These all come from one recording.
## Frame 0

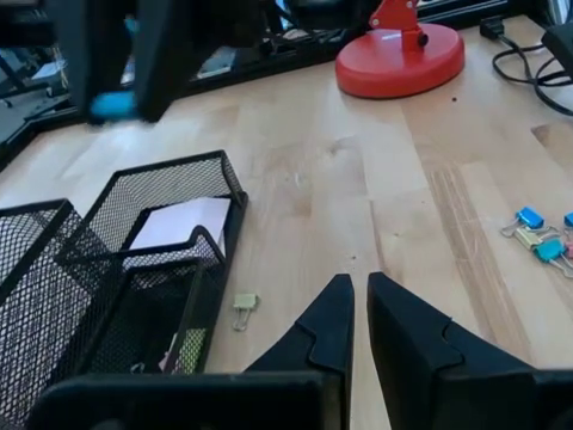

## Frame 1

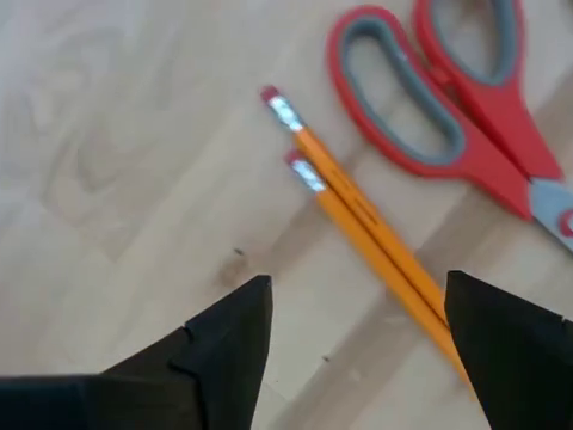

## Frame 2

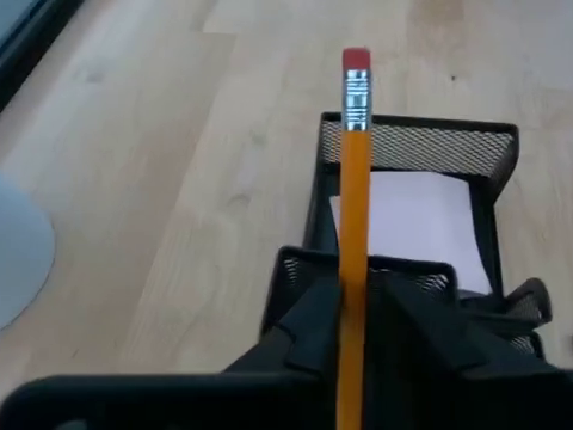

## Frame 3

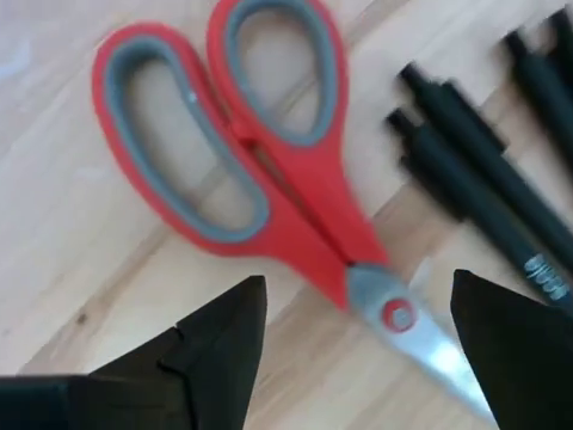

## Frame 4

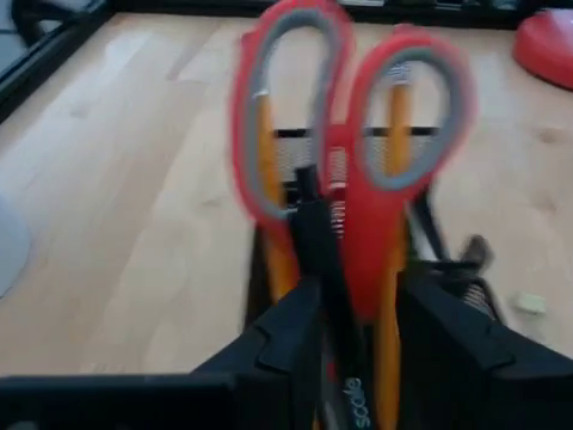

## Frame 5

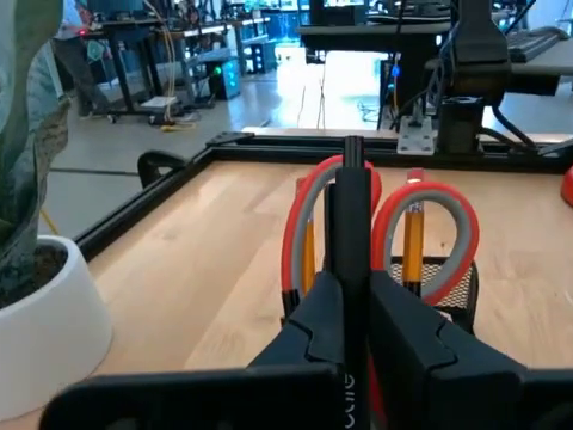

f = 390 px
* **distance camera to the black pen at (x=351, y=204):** 4.1 inches
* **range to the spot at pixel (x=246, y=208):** 17.9 inches
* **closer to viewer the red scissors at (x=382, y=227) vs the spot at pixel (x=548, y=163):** The red scissors at (x=382, y=227)
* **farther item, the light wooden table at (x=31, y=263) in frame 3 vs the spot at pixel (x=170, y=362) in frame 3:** The light wooden table at (x=31, y=263) in frame 3
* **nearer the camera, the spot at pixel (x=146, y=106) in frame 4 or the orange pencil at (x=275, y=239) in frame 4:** The orange pencil at (x=275, y=239) in frame 4
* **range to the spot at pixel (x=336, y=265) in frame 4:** 3.8 inches
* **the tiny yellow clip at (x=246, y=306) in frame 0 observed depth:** 10.0 inches
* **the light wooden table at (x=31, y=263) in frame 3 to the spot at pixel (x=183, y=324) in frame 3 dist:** 2.9 inches
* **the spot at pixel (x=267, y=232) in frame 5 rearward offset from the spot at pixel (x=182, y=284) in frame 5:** 2.5 inches
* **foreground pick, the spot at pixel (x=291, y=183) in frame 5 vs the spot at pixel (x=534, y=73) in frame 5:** The spot at pixel (x=291, y=183) in frame 5
